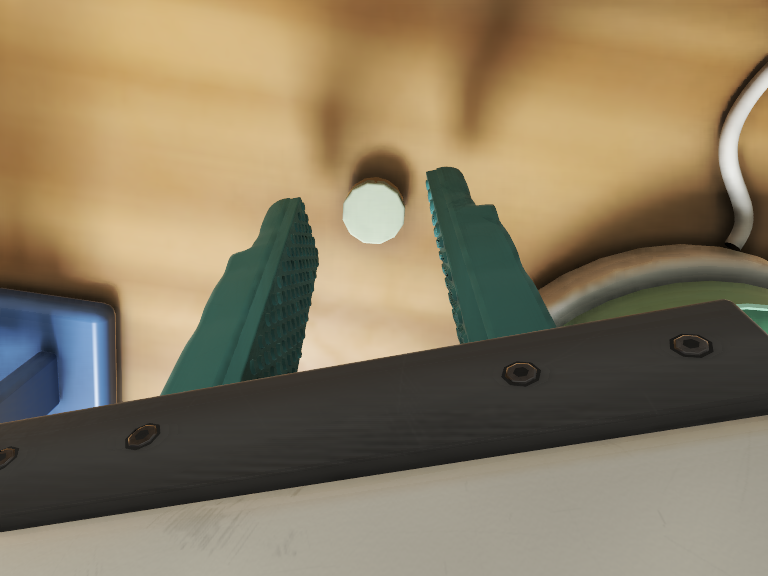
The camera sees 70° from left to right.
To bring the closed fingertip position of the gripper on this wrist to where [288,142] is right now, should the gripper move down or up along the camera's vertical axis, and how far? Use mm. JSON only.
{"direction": "up", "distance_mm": 31}

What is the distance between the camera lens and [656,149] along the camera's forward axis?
8.14 inches

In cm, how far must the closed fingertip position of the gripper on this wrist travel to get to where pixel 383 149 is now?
3.8

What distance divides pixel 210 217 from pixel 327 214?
0.047m

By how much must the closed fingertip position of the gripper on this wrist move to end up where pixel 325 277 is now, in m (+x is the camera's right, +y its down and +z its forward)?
(-0.020, 0.020, 0.042)

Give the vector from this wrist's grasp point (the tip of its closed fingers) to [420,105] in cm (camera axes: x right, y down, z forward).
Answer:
(1.8, -4.3, 1.8)

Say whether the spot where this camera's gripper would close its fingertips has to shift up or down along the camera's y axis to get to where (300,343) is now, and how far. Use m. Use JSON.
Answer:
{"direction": "down", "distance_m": 0.039}

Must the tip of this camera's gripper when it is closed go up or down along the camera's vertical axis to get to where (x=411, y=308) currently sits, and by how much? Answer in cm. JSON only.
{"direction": "down", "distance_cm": 3.3}

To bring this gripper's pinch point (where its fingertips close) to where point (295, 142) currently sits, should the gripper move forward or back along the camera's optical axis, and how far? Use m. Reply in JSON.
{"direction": "forward", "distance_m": 0.024}

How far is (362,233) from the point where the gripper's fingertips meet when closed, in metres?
0.021

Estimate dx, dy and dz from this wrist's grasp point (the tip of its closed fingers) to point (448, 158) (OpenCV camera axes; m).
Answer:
(0.029, -0.025, 0.025)

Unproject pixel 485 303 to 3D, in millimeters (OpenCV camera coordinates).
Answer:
(19, 3, 102)

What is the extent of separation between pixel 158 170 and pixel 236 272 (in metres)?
0.099

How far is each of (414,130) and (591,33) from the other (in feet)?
0.230

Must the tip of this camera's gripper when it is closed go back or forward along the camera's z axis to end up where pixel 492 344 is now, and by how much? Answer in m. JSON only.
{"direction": "back", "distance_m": 0.109}

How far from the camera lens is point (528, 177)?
0.692ft

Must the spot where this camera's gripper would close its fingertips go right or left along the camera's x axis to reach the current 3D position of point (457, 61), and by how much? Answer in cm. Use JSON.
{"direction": "right", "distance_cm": 3.1}

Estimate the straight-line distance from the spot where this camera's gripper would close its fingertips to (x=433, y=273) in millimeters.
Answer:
51

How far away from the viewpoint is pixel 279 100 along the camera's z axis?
20.3cm

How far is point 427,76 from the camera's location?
19.9 centimetres
